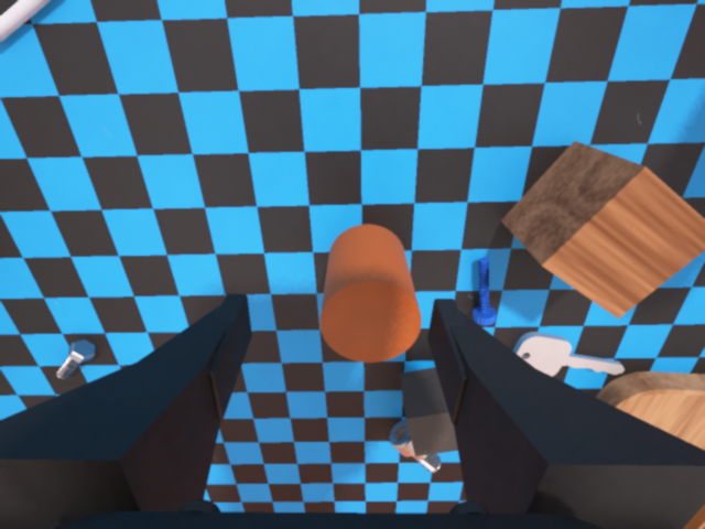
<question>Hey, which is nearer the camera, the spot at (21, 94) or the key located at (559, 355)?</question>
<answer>spot at (21, 94)</answer>
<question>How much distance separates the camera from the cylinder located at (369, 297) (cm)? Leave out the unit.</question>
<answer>11.0</answer>
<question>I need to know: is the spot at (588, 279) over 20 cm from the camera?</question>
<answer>Nope</answer>
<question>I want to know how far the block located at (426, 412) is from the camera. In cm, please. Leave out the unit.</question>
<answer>16.0</answer>
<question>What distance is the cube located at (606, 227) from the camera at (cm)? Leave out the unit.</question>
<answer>10.6</answer>
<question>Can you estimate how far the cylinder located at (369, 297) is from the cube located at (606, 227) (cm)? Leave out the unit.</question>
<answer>7.1</answer>
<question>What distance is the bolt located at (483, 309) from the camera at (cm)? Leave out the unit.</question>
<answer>15.7</answer>
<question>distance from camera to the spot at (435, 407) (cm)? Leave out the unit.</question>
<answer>16.2</answer>
